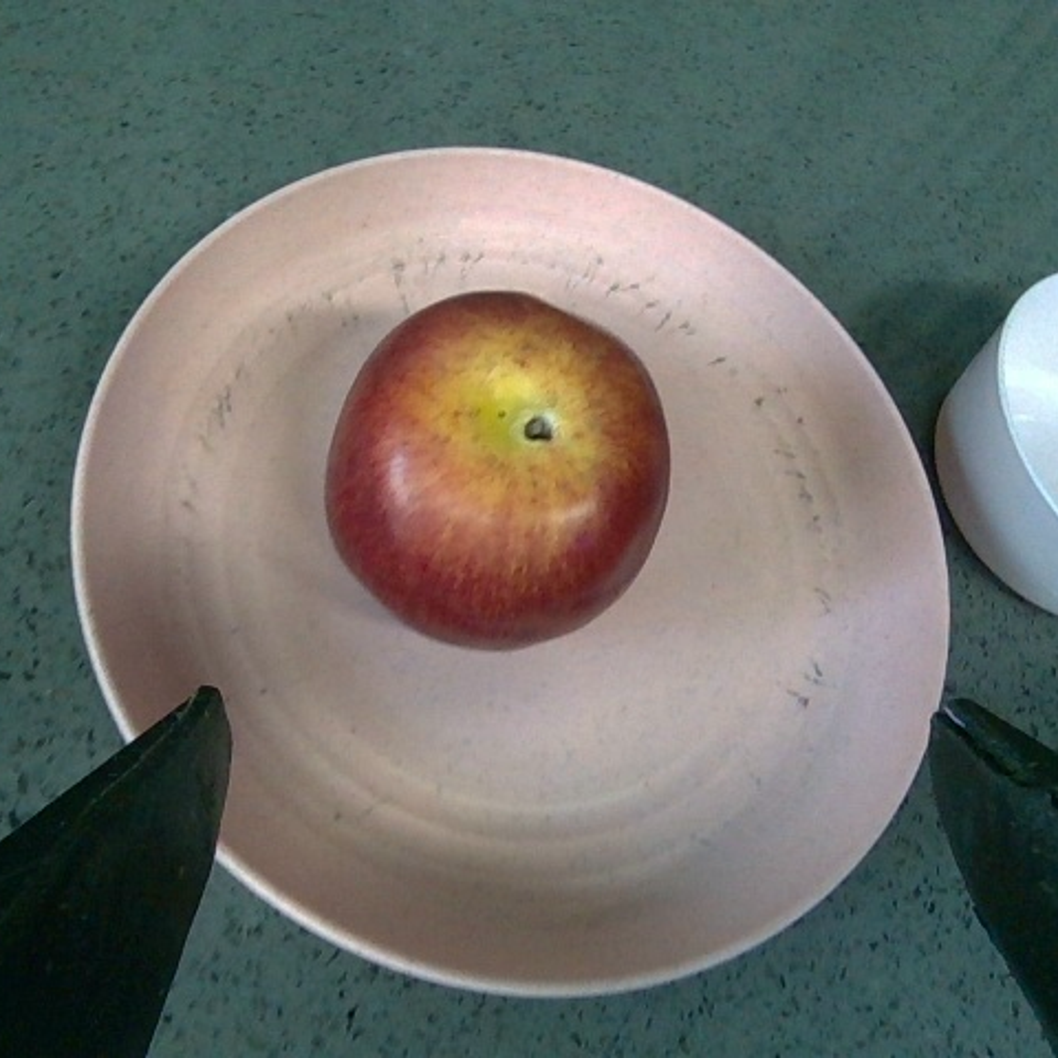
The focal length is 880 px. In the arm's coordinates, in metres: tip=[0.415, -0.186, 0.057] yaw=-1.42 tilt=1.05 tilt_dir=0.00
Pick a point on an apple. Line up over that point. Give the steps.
Apple: at (499, 468)
Going straight down, the gripper lands at: (400, 871)
Error right in the picture: about 0.003 m
Error up in the picture: about 0.065 m
Picture right, in the arm's axes = (cos(yaw), sin(yaw)) = (cos(-1.42), sin(-1.42)) = (0.150, -0.989)
Picture up, in the arm's axes = (-sin(yaw), cos(yaw)) = (0.989, 0.150)
Move = error right * picture right + error up * picture up = 0.003 * (0.150, -0.989) + 0.065 * (0.989, 0.150) = (0.065, 0.007) m
Goal = tip + move = (0.415, -0.186) + (0.065, 0.007) = (0.480, -0.179) m
Distance to move = sqrt(0.065^2 + 0.007^2) = 0.065 m
Lined up to begin with (within 0.02 m)? 0.065 >= 0.02, so no
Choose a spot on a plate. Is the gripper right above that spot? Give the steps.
Plate: at (596, 810)
Going straight down, the gripper lands at: (400, 871)
Error right in the picture: about 0.048 m
Error up in the picture: about 0.017 m
Picture right, in the arm's axes = (cos(yaw), sin(yaw)) = (cos(-1.42), sin(-1.42)) = (0.150, -0.989)
Picture up, in the arm's axes = (-sin(yaw), cos(yaw)) = (0.989, 0.150)
Move = error right * picture right + error up * picture up = 0.048 * (0.150, -0.989) + 0.017 * (0.989, 0.150) = (0.024, -0.045) m
Goal = tip + move = (0.415, -0.186) + (0.024, -0.045) = (0.439, -0.231) m
Distance to move = sqrt(0.024^2 + (-0.045)^2) = 0.051 m
Lined up (within 0.02 m)? 0.051 >= 0.02, so no
